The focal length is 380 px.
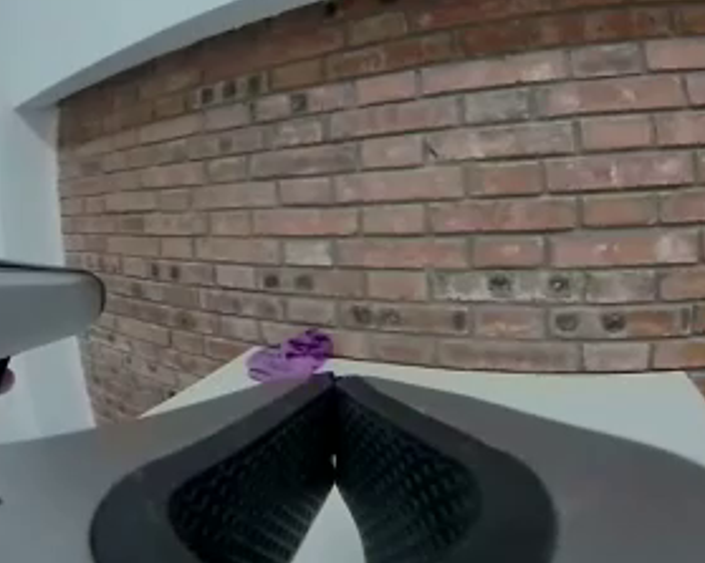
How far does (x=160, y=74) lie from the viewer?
30.91 inches

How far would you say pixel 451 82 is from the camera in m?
0.557

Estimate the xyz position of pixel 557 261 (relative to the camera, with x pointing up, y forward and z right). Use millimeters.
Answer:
(21, 570, 323)

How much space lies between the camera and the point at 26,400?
3.508 feet

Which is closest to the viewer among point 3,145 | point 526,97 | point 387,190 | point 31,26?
point 526,97

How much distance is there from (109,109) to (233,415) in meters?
1.153

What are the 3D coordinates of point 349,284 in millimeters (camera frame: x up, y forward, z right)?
(-5, 714, -5)

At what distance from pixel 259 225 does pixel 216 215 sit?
12.0 cm

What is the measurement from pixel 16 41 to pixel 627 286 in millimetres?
1733

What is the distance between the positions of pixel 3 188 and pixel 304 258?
1033 millimetres

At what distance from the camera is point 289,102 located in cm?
67.2

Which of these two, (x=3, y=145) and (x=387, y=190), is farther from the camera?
(x=3, y=145)

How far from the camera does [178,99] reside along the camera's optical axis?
2.553ft

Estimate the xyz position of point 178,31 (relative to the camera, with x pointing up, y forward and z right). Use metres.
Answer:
(0.480, 0.596, -0.349)

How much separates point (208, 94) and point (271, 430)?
0.849 meters

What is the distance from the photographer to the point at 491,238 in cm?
60.1

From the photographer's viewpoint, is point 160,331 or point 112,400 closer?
point 160,331

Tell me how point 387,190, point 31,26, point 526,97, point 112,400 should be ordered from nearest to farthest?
point 526,97
point 387,190
point 31,26
point 112,400

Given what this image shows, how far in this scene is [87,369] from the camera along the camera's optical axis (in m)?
1.191

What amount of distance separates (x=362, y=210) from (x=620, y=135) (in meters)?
0.443

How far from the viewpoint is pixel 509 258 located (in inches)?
23.50

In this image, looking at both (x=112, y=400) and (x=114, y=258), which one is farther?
(x=112, y=400)

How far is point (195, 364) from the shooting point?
932 mm
